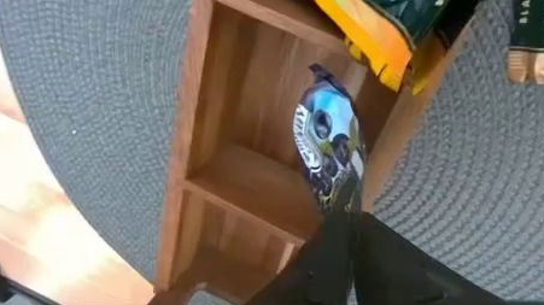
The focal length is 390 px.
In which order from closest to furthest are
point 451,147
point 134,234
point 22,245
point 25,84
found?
point 451,147 < point 25,84 < point 134,234 < point 22,245

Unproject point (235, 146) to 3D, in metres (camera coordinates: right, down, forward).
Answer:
(-0.016, -0.003, 0.181)

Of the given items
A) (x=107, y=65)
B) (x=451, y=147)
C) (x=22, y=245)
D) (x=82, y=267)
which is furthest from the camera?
(x=22, y=245)

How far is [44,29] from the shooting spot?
0.732ft

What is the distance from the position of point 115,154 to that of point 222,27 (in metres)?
0.143

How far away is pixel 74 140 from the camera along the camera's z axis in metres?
0.256

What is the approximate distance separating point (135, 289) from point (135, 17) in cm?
21.3

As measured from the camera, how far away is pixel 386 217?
18.9 cm

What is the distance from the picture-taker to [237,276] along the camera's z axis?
0.735 feet

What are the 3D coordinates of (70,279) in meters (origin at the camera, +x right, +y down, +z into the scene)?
(-0.170, 0.108, 0.347)

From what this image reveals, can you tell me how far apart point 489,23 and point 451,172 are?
0.208ft

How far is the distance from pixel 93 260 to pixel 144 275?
0.163 ft

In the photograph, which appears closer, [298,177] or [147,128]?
[298,177]

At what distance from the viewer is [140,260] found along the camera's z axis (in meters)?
0.289

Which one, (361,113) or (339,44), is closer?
(339,44)

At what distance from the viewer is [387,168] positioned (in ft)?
0.407

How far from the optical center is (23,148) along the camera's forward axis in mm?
284

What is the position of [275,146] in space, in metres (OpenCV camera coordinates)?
(0.002, -0.003, 0.185)

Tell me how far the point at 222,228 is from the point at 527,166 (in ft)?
0.509

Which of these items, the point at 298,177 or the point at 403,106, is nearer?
the point at 403,106

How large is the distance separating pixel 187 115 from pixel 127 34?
3.18 inches

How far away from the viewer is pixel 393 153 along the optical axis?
0.395 ft

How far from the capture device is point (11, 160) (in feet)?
0.975
